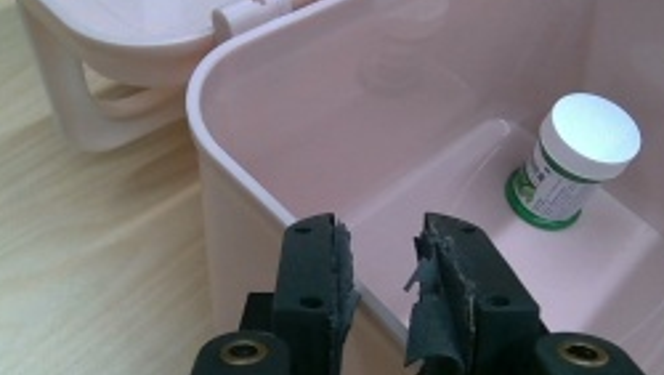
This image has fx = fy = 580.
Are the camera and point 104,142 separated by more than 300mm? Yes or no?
No.
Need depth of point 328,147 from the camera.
210mm.
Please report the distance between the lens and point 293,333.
Its depth is about 76mm.
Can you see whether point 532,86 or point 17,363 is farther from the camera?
point 532,86
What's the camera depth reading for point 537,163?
It's 264mm away.
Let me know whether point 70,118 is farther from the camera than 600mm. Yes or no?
No.
